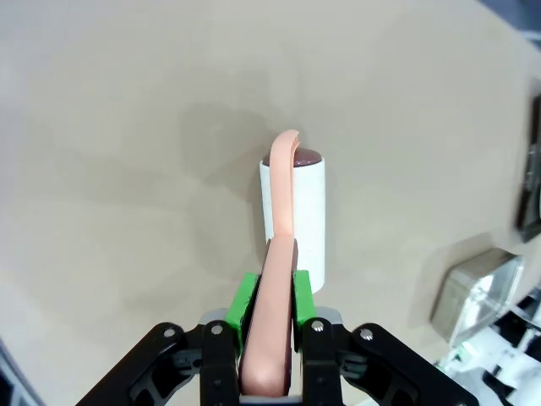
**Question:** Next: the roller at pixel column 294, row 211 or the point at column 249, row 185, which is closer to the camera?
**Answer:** roller at pixel column 294, row 211

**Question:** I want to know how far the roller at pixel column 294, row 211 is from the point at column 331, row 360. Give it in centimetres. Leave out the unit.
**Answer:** 10

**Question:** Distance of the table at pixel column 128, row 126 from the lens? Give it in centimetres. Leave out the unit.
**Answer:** 18

